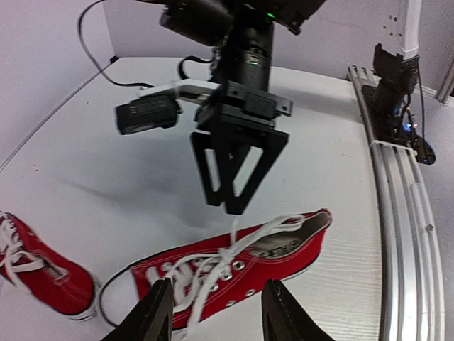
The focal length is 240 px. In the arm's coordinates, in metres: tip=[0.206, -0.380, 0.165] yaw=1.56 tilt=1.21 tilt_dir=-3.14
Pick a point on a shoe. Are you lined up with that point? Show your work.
Shoe: at (215, 273)
Where the gripper would land if lowered straight down: (227, 326)
Error right in the image ≈ -0.009 m
Error up in the image ≈ 0.042 m
Image right, in the arm's axes = (cos(yaw), sin(yaw)) = (cos(1.56), sin(1.56)) = (0.011, 1.000)
Image up, in the arm's axes = (-sin(yaw), cos(yaw)) = (-1.000, 0.011)
Move = error right × image right + error up × image up = -0.009 × (0.011, 1.000) + 0.042 × (-1.000, 0.011) = (-0.042, -0.009) m
New position = tip + move = (0.206, -0.380) + (-0.042, -0.009) = (0.164, -0.389) m
Distance to move = √((-0.042)² + (-0.009)²) = 0.043 m
Lined up (within 0.02 m)? 0.043 ≥ 0.02, so no
